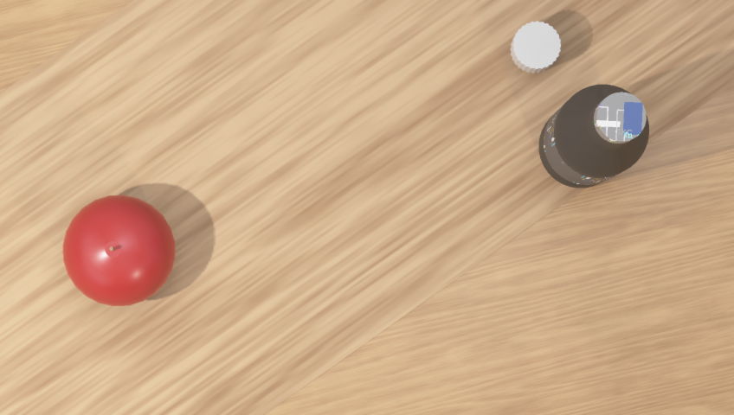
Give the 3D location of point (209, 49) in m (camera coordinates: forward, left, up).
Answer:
(1.479, 0.113, 0.113)

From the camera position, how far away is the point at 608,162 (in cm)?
131.7

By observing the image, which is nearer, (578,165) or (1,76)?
(578,165)

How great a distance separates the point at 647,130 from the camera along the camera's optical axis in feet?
4.370

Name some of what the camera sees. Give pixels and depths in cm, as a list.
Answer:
- bottle (594,136): 128.3 cm

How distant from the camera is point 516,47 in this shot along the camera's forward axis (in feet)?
4.769

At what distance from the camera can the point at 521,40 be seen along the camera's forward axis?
4.770 feet

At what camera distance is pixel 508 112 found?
1.478 m

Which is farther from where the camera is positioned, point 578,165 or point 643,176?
point 643,176

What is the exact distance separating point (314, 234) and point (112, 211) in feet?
0.497

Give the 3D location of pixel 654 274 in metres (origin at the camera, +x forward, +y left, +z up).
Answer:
(1.474, -0.206, -0.048)

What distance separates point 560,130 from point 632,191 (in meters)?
0.161

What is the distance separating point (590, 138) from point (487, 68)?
199 mm

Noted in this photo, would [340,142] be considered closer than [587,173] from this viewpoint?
No

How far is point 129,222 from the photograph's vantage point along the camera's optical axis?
1406 mm

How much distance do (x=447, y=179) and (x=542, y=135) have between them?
0.248ft

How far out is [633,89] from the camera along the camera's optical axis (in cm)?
147.9

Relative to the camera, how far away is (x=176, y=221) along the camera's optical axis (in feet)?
4.833
